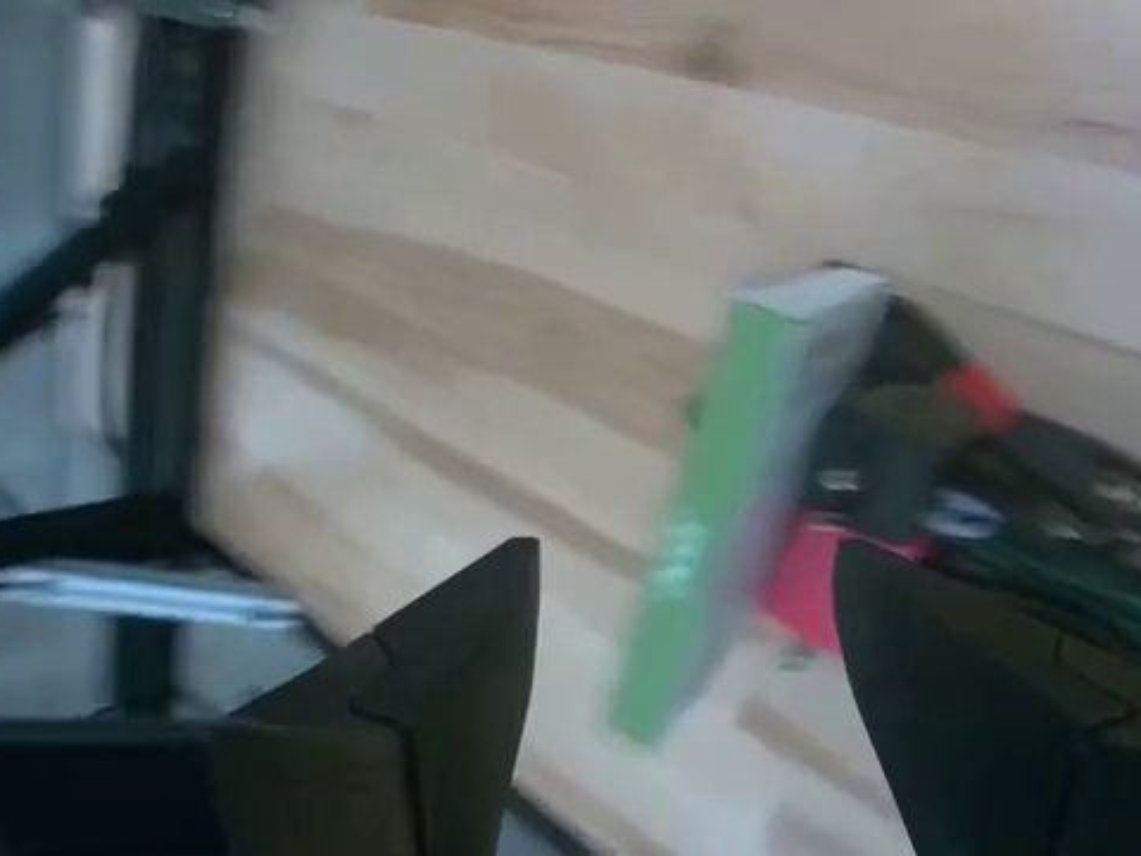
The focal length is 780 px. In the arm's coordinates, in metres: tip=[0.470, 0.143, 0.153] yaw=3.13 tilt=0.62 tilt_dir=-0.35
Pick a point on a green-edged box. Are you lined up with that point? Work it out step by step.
Green-edged box: pixel (745, 514)
Where the gripper would land if lowered straight down: (883, 453)
Offset right in the image ≈ -0.020 m
Offset up in the image ≈ -0.010 m
Image right, in the arm's axes = (cos(yaw), sin(yaw)) = (cos(3.13), sin(3.13)) = (-1.000, 0.012)
Image up, in the arm's axes = (-sin(yaw), cos(yaw)) = (-0.012, -1.000)
Move = offset right × image right + offset up × image up = -0.020 × (-1.000, 0.012) + (-0.010) × (-0.012, -1.000) = (0.020, 0.010) m
Goal = tip + move = (0.470, 0.143) + (0.020, 0.010) = (0.490, 0.153) m
Distance to move = √(0.020² + 0.010²) = 0.022 m
Lined up (within 0.02 m)? 0.022 ≥ 0.02, so no
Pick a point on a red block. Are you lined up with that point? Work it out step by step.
Red block: pixel (811, 576)
Where the gripper would land if lowered straight down: (883, 453)
Offset right in the image ≈ -0.021 m
Offset up in the image ≈ -0.039 m
Image right, in the arm's axes = (cos(yaw), sin(yaw)) = (cos(3.13), sin(3.13)) = (-1.000, 0.012)
Image up, in the arm's axes = (-sin(yaw), cos(yaw)) = (-0.012, -1.000)
Move = offset right × image right + offset up × image up = -0.021 × (-1.000, 0.012) + (-0.039) × (-0.012, -1.000) = (0.021, 0.039) m
Goal = tip + move = (0.470, 0.143) + (0.021, 0.039) = (0.491, 0.182) m
Distance to move = √(0.021² + 0.039²) = 0.044 m
Lined up (within 0.02 m)? 0.044 ≥ 0.02, so no
